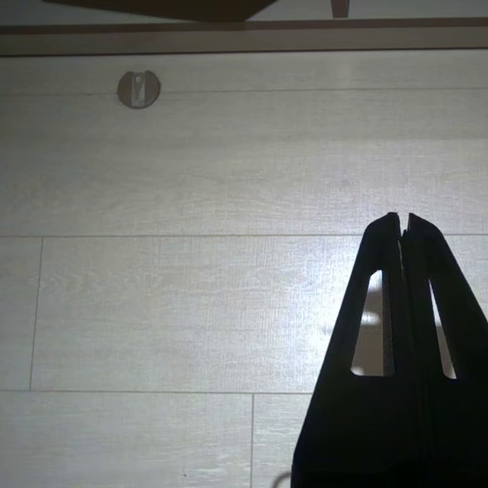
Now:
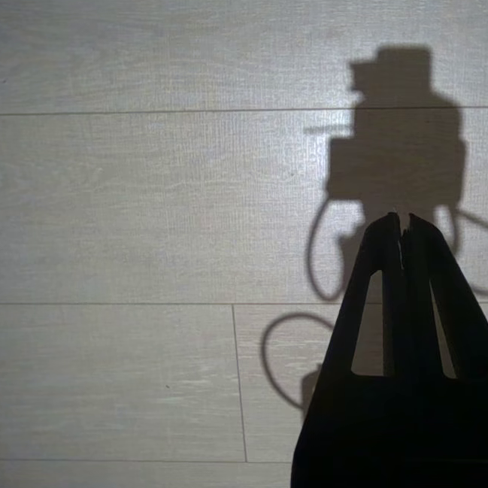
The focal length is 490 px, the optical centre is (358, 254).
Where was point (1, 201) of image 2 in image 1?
[78, 301]
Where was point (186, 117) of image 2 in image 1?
[234, 240]
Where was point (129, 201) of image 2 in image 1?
[180, 302]
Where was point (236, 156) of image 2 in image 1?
[268, 269]
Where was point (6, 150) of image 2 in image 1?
[91, 262]
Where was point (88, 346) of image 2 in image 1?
[120, 432]
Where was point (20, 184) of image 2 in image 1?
[96, 288]
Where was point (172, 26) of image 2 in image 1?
[232, 178]
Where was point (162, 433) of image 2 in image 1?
out of view
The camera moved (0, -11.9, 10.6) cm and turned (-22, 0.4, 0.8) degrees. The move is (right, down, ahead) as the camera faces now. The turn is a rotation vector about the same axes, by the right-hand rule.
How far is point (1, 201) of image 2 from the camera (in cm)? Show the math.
Same point in image 1: (78, 301)
Lens distortion: small
Without the rotation = (78, 301) rotated by (22, -0.4, -0.8) degrees = (62, 113)
Disparity in y = 113 - 201 = -88 px
Pixels from centre = 113 - 254 = -141 px
Depth = (focal length * move down - pixels from centre * move ahead) / disparity = (490 * (-11.9) - (-141) * 10.6) / (-88) = (-5831 - (-1494.6)) / (-88) = -4336.4 / (-88) = 49.3 cm
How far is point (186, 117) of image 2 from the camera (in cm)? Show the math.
Same point in image 1: (234, 240)
Lens distortion: small
Without the rotation = (234, 240) rotated by (22, -0.4, -0.8) degrees = (217, 41)
Disparity in y = 41 - 117 = -76 px
Pixels from centre = 41 - 254 = -213 px
Depth = (focal length * move down - pixels from centre * move ahead) / disparity = (490 * (-11.9) - (-213) * 10.6) / (-76) = (-5831 - (-2257.8)) / (-76) = -3573.2 / (-76) = 47.0 cm
